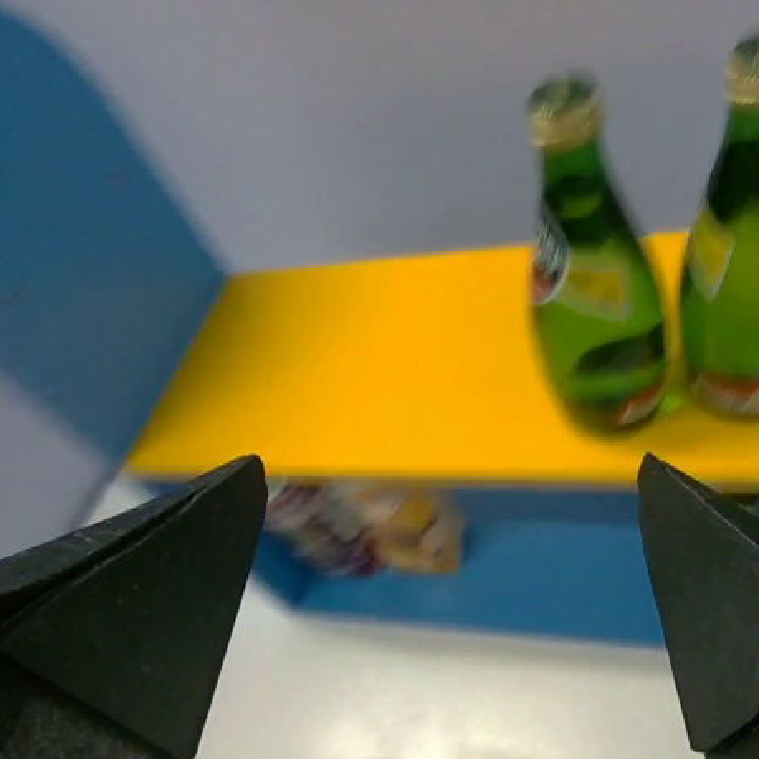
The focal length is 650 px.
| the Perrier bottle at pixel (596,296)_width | 0.05 m. |
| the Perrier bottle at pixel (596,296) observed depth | 0.29 m. |
